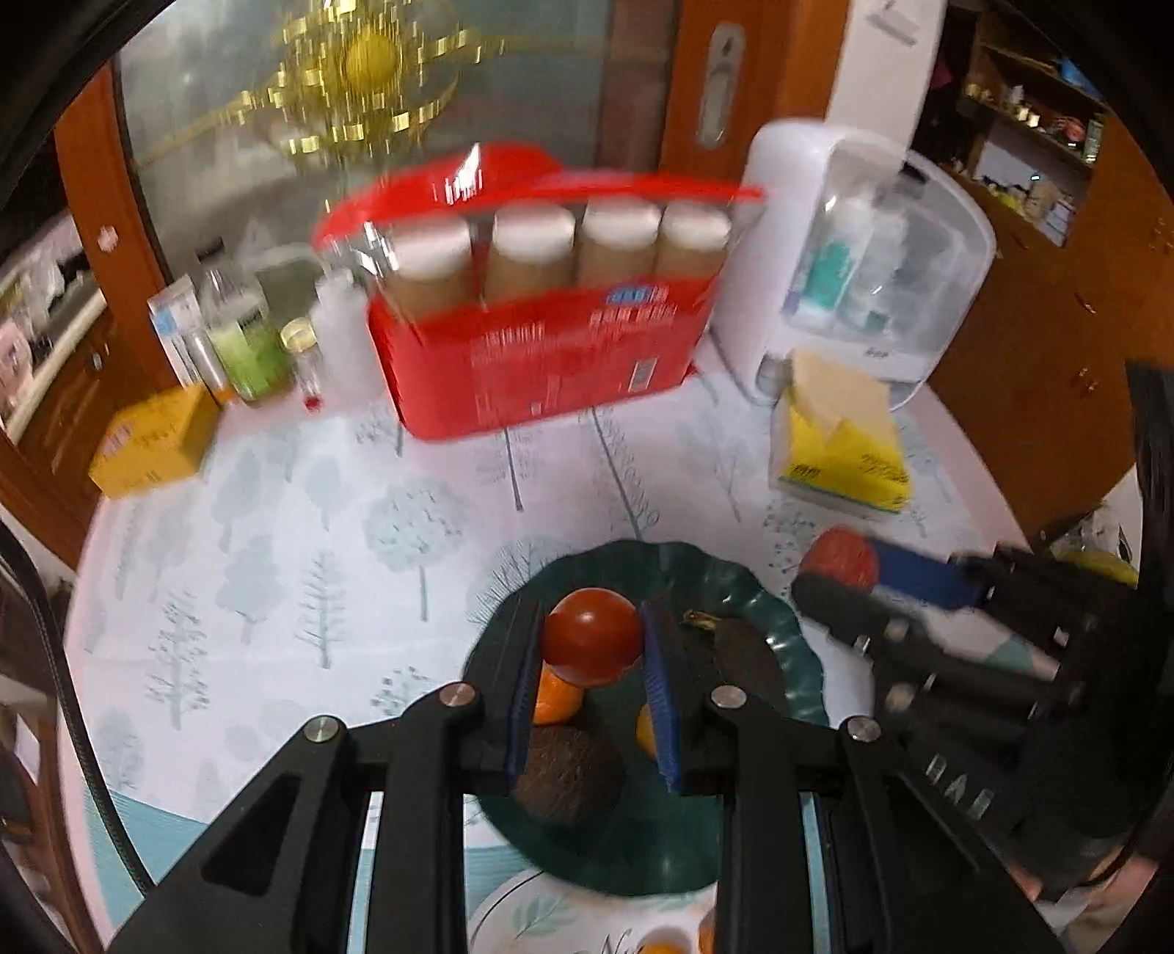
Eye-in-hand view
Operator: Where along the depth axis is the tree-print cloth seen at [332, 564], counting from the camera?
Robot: Depth: 31.5 centimeters.
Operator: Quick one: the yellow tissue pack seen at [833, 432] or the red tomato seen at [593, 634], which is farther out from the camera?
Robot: Looks like the yellow tissue pack.
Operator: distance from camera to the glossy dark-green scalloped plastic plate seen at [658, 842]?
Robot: Somewhere near 21.7 centimeters.
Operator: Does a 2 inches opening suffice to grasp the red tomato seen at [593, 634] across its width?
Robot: Yep.
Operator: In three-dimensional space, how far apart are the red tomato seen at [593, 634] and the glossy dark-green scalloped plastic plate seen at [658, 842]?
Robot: About 21.6 centimeters.
